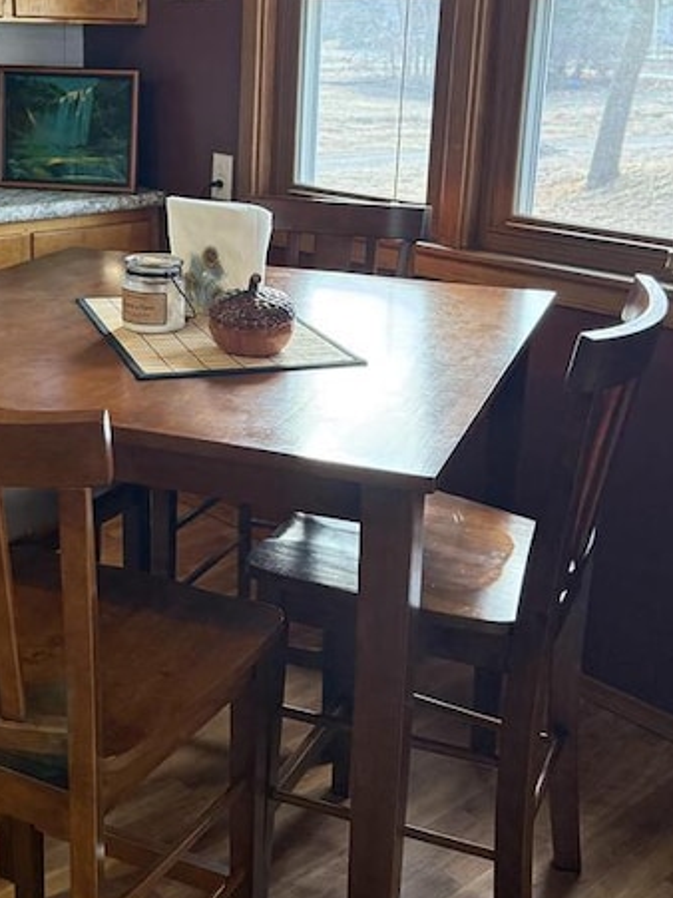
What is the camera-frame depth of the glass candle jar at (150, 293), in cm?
194.2
